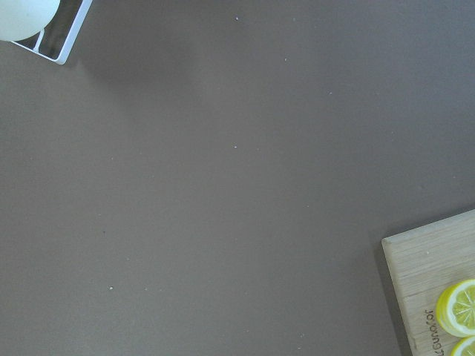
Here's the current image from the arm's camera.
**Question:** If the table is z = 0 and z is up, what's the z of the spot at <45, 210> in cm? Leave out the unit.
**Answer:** 0.0

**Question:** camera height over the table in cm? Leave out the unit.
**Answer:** 37.1

